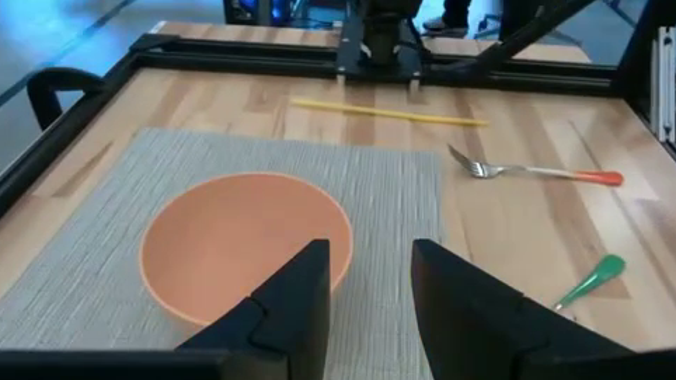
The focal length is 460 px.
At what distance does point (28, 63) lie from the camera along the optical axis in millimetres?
2449

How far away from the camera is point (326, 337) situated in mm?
93

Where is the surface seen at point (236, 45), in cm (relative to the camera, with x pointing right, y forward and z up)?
(-15.9, 70.6, 22.6)

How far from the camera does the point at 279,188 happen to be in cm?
37.3

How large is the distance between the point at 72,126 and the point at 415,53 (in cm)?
46.8

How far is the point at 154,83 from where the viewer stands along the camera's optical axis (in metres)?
0.643

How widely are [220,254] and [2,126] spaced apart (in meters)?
2.183

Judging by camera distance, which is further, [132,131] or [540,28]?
[540,28]

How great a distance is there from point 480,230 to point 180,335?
282 millimetres

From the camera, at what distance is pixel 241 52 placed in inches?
27.50

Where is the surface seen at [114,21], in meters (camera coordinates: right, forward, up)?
(-1.458, 2.910, 1.098)

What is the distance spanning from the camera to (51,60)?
2.478 meters

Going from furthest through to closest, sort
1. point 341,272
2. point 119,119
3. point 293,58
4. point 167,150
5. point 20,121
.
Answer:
point 20,121 > point 293,58 > point 119,119 > point 167,150 > point 341,272

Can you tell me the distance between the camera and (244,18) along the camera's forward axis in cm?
238.4

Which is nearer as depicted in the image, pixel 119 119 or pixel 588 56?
pixel 119 119

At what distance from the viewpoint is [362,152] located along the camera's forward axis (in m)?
0.531

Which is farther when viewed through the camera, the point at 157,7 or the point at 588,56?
the point at 157,7

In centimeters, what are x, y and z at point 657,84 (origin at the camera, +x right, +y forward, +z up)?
(41.6, 58.9, 13.7)

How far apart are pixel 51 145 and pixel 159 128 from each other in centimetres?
11.7

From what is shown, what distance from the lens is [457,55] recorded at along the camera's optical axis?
27.78 inches

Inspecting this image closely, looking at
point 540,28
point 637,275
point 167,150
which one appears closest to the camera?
point 637,275

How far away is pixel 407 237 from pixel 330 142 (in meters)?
0.172

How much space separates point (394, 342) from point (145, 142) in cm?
37.0
